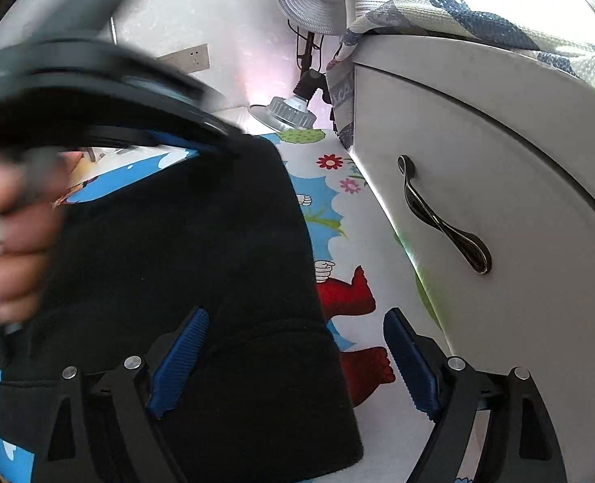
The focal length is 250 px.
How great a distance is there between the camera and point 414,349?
0.081 m

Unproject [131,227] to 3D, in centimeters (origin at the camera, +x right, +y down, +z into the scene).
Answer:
(-12.9, -1.2, 16.3)

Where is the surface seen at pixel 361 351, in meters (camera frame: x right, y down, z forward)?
(0.042, 0.072, 0.149)

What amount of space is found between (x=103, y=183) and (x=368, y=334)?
1.646ft

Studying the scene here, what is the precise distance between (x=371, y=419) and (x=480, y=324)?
87mm

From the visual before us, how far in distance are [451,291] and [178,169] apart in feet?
0.745

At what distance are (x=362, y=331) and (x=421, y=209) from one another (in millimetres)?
91

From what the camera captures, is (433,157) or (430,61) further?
(433,157)

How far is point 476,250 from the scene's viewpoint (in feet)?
0.373

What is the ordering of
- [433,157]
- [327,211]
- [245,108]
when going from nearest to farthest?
[433,157] → [327,211] → [245,108]

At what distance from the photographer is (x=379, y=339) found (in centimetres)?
15.4

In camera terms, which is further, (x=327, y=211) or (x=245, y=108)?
(x=245, y=108)

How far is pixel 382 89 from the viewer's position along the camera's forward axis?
0.657 ft

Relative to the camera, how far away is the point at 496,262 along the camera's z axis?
0.333 ft

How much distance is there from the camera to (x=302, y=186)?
0.287m

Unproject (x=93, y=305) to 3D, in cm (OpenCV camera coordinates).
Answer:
(-14.4, 4.4, 12.8)

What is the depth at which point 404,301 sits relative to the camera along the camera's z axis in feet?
0.569

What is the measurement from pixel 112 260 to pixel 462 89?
0.254m

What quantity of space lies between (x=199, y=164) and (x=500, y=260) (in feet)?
0.703

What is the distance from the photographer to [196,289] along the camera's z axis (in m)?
0.133

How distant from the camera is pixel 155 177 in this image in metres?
0.183

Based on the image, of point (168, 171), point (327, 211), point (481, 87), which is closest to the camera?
point (481, 87)

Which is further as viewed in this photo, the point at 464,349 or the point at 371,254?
the point at 371,254
